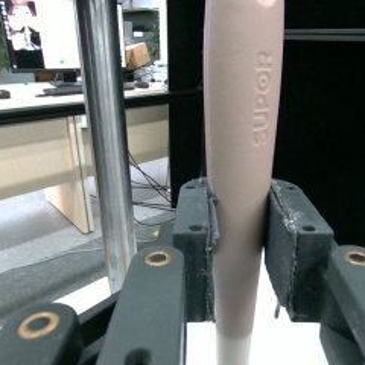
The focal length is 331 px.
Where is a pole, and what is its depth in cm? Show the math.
Pixel: (105, 137)
Endpoints: (93, 147), (126, 144)
Apparent size = √((126 − 93)² + (147 − 144)²) = 33 px
Real size ≈ 1.6 cm
Distance from the camera = focal length × real size ÷ apparent size = 331 × 1.6 ÷ 33 = 16.0 cm
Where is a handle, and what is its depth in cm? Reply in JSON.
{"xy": [239, 137], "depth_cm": 8.6}
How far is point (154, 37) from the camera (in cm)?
528.4
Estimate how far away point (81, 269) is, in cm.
158.1
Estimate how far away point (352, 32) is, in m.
1.073
